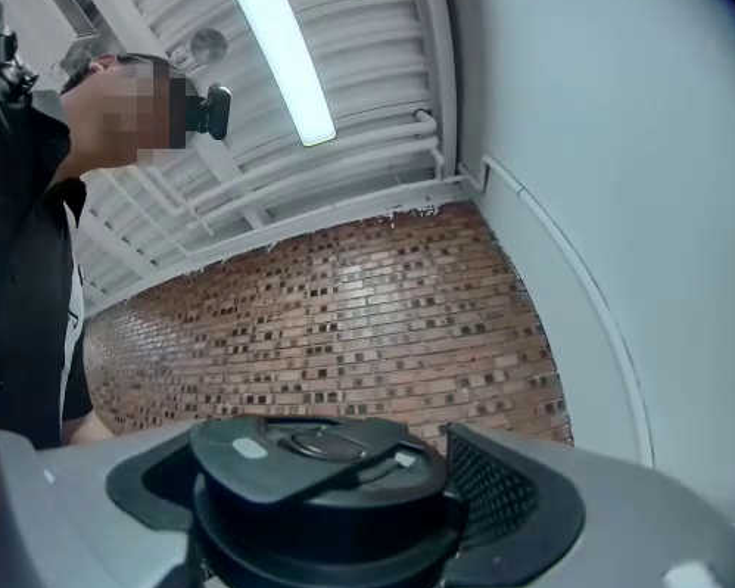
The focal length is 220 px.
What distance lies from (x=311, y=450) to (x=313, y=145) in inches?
54.65

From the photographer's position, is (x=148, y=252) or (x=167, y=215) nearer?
(x=167, y=215)

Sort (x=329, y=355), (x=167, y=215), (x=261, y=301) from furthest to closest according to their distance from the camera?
(x=167, y=215), (x=261, y=301), (x=329, y=355)

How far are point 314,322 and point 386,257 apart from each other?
0.566 m

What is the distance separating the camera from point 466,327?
101.4cm

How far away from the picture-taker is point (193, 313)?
4.577 ft

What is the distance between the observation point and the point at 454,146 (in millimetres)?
1401

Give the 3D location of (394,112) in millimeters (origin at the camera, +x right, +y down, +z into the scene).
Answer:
(225, -1283, 1375)

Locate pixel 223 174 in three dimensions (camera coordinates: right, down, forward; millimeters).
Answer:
(-1022, -910, 1336)

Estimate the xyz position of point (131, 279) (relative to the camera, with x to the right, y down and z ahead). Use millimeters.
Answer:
(-3196, -289, 2061)

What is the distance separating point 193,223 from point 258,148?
0.813m

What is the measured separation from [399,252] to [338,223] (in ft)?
1.798

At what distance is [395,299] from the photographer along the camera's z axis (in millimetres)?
1158

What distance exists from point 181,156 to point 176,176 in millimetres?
198

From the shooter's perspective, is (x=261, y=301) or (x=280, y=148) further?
(x=280, y=148)

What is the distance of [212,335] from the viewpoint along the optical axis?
124.3 centimetres

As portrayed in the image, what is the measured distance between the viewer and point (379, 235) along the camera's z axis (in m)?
1.441

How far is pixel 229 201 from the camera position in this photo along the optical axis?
155.1 centimetres

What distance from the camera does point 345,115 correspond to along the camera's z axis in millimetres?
1363

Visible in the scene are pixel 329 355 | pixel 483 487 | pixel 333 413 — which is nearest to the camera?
pixel 483 487

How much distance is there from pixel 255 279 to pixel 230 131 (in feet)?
3.677

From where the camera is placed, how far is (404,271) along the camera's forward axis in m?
1.245

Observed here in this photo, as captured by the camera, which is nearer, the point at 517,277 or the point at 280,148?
the point at 517,277
